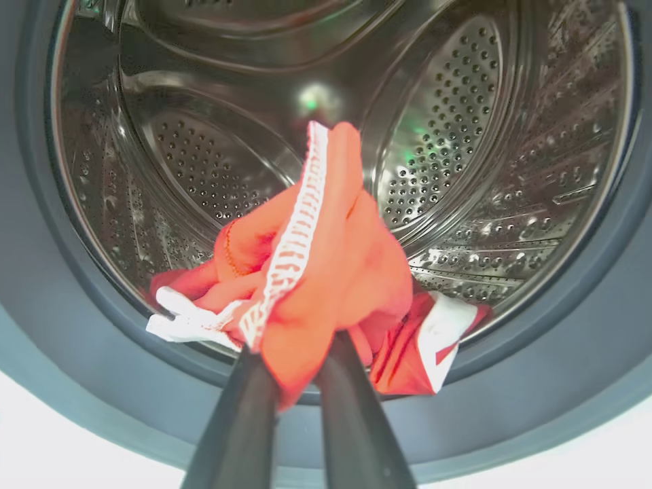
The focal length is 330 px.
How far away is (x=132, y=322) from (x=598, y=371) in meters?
0.277

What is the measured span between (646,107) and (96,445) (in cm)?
34.5

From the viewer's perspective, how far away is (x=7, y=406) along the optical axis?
171mm

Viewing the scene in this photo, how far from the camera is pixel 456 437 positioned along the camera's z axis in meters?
0.203

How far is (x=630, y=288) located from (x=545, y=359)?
2.24 inches

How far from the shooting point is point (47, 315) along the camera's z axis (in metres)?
0.158

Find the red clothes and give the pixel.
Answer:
(324, 272)

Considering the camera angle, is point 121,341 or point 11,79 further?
point 121,341

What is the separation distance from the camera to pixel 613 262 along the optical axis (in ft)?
0.526

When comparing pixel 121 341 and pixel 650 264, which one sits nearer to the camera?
pixel 650 264

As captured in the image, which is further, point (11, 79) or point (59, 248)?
point (59, 248)

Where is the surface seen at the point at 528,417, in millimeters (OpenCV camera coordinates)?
(113, 97, 185)

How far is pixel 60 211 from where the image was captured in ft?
0.619

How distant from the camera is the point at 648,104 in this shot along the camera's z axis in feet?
0.431

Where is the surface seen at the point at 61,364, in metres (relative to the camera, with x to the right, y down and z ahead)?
(-0.139, 0.063, 0.156)

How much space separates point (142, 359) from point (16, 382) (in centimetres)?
6.7

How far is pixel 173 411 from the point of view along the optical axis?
0.197 m

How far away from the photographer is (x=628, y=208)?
0.492 ft
